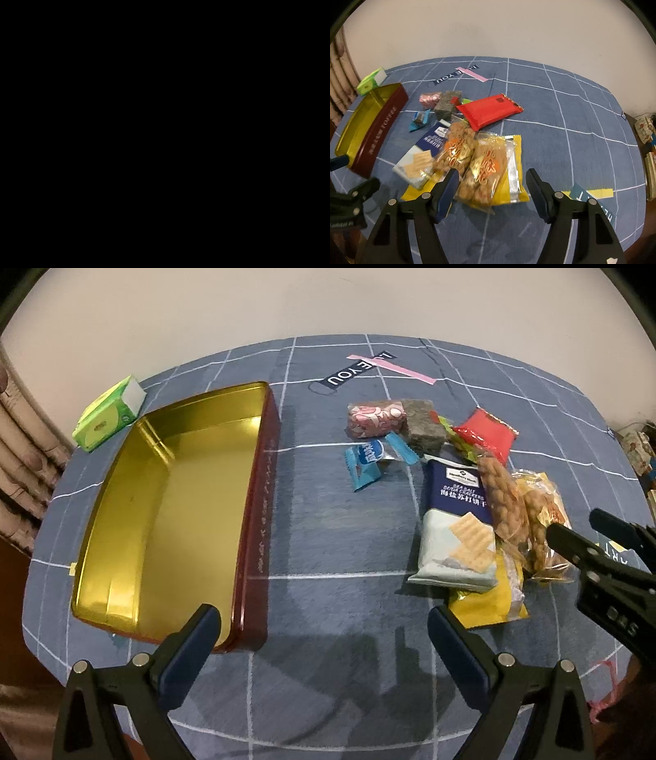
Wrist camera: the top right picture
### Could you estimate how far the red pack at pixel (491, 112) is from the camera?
The z-distance from the camera to the red pack at pixel (491, 112) is 8.0 inches.

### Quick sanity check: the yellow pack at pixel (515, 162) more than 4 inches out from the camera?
yes

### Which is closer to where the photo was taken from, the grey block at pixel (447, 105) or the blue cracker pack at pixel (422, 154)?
When the grey block at pixel (447, 105) and the blue cracker pack at pixel (422, 154) are compared by distance to the camera, the closer is the blue cracker pack.

